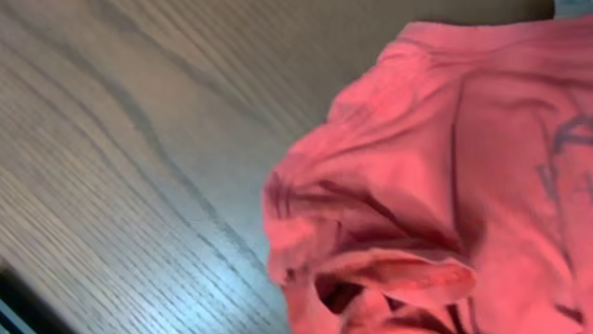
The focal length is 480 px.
Query: Find the distance between the point at (343, 296) and the camera. [cm] No need to be exact.
Result: 30 centimetres.
Query: Kindly provide the distance between the point at (343, 296) and the point at (189, 308). [cm] No need to be exact.
Result: 10 centimetres.
Query: the depth at the point at (576, 274) (cm)? No need to be exact.
Result: 30 centimetres.
Query: From where this photo was taken, how far away is the point at (346, 260) (cm)? No need to be exact.
Result: 30 centimetres.
Query: depth of the point at (363, 180)
[cm] No need to be exact.
Result: 31 centimetres.
